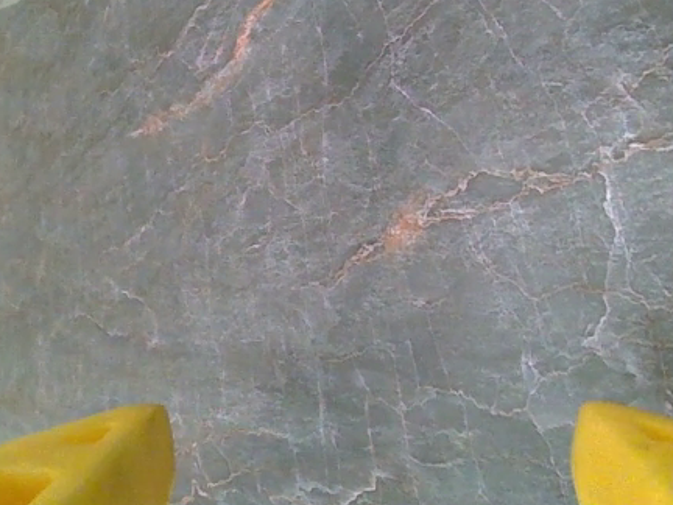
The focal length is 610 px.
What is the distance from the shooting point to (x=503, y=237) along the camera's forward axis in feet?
0.50

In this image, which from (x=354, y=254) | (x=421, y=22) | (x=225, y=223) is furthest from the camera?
(x=225, y=223)

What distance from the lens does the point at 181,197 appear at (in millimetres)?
270

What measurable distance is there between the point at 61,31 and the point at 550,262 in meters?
0.36

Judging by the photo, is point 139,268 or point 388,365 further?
point 139,268

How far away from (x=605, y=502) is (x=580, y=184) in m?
0.07

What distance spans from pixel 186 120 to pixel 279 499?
15.8cm

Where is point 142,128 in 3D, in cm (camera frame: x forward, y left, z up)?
(29.9, 9.5, 6.1)

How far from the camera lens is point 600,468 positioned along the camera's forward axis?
84mm

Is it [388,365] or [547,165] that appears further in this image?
[388,365]

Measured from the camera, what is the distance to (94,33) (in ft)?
1.14

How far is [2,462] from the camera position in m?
0.08

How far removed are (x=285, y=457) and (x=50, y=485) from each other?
0.15m

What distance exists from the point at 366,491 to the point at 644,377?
3.67 inches

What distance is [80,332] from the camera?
0.35 metres

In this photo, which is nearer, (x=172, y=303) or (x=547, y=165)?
(x=547, y=165)

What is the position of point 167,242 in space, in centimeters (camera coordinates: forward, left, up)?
(27.8, 7.6, 0.5)

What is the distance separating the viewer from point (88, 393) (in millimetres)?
340

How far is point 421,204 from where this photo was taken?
17.1cm

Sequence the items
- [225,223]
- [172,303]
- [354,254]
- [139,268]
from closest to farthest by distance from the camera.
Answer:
[354,254], [225,223], [172,303], [139,268]

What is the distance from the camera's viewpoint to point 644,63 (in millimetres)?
125

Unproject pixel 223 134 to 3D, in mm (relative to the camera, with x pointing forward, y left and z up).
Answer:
(246, 46, 48)

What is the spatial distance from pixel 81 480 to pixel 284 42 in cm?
17.8
